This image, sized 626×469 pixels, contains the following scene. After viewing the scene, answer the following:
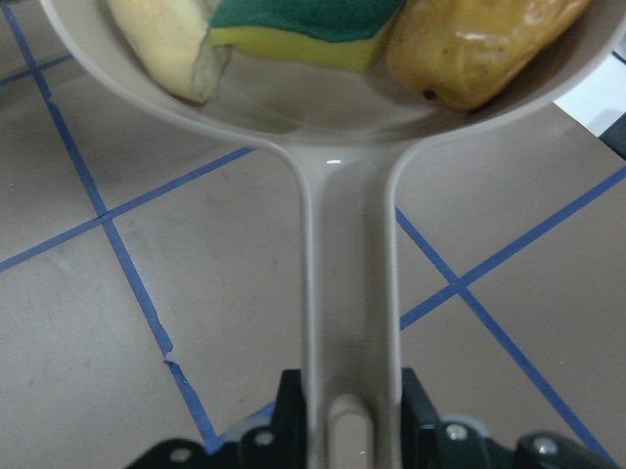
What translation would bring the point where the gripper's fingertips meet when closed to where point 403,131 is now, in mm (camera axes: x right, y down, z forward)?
(28, -105, 46)

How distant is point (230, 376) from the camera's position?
1.187ft

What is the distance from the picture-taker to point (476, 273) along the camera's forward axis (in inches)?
16.13

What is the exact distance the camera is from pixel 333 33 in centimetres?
20.2

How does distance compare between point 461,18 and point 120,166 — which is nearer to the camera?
point 461,18

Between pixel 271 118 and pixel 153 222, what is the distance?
0.262 m

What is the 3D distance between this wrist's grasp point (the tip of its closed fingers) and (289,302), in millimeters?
233

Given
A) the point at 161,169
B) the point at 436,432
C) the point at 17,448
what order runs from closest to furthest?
the point at 436,432 → the point at 17,448 → the point at 161,169

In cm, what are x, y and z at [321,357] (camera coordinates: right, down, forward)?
(0.2, 3.9, 14.4)

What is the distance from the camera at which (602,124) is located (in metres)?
0.496

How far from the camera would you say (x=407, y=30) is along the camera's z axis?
0.190 m

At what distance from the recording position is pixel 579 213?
44.2cm

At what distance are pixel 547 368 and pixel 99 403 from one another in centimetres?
35.7

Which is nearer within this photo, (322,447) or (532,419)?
(322,447)

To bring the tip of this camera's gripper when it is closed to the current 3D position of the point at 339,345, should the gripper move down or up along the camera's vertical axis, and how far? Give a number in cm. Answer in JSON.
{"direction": "up", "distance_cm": 2.3}

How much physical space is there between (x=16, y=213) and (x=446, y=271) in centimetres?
41.2

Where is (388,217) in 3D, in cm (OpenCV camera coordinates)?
(2.4, -0.6, 14.6)

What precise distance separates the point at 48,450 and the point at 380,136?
33.1cm

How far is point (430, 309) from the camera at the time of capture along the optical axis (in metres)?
0.393

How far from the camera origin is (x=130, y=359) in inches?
14.53

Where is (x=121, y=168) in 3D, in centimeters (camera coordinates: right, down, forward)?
(-19.7, -6.9, 46.5)

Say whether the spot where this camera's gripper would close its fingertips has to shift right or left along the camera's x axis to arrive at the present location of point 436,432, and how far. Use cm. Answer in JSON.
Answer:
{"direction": "right", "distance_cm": 1.9}

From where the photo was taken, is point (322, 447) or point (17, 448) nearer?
point (322, 447)

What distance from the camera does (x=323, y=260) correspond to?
150 millimetres

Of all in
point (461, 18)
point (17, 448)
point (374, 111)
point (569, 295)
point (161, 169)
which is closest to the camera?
point (461, 18)

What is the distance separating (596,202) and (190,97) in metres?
0.415

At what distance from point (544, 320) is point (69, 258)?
42.4 centimetres
